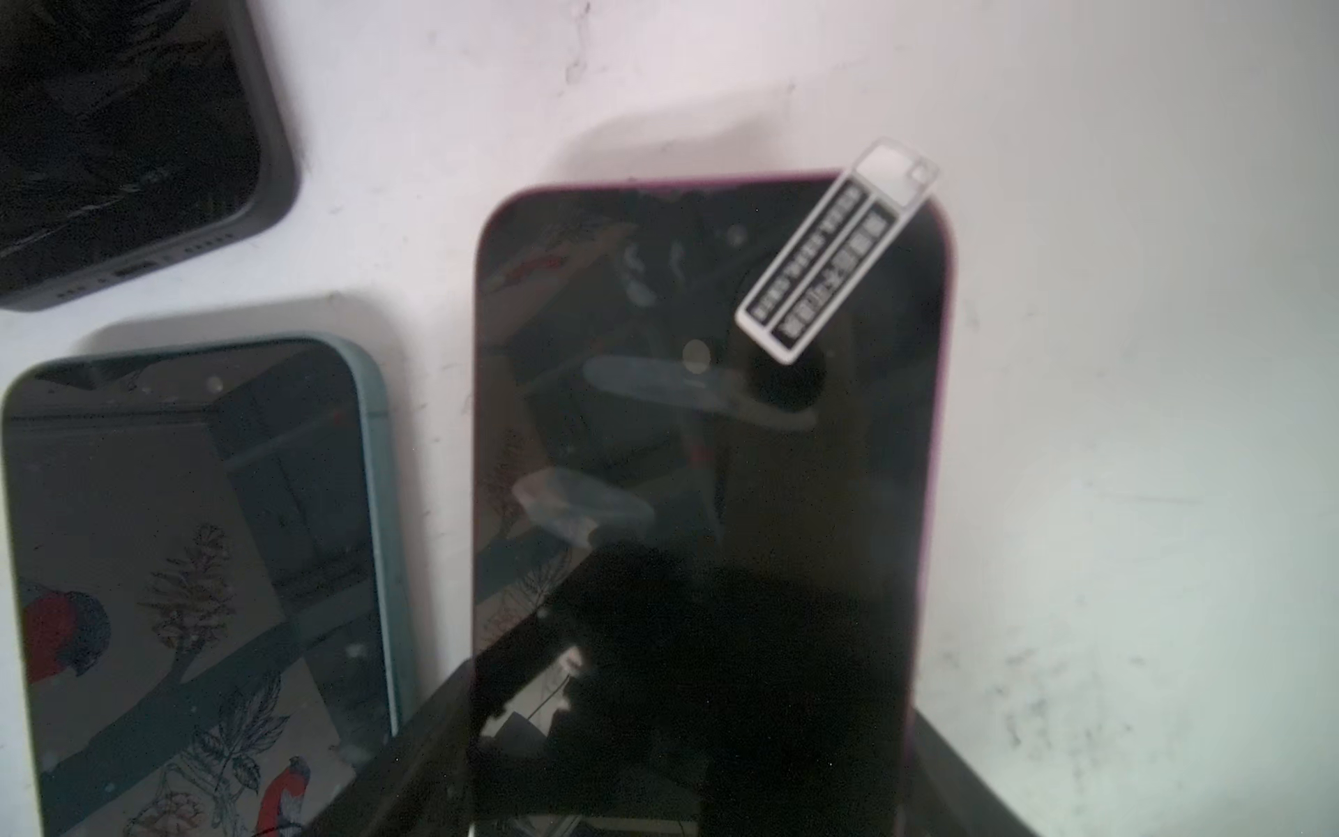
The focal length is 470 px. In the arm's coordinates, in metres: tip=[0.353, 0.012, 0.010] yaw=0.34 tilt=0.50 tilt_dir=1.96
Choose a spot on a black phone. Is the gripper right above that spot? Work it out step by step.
Black phone: pixel (146, 158)
Spot straight below the gripper: (662, 673)
Offset right in the image ≈ -0.101 m
Offset up in the image ≈ 0.097 m
Image right, in the arm's axes = (cos(yaw), sin(yaw)) = (cos(0.34), sin(0.34)) = (0.943, 0.333)
Image up, in the arm's axes = (-sin(yaw), cos(yaw)) = (-0.333, 0.943)
Move = offset right × image right + offset up × image up = -0.101 × (0.943, 0.333) + 0.097 × (-0.333, 0.943) = (-0.128, 0.058) m
New position = tip + move = (0.353, 0.012) + (-0.128, 0.058) = (0.225, 0.070) m
Length of the move = √((-0.128)² + 0.058²) = 0.141 m
Lined up (within 0.02 m)? 0.141 ≥ 0.02, so no
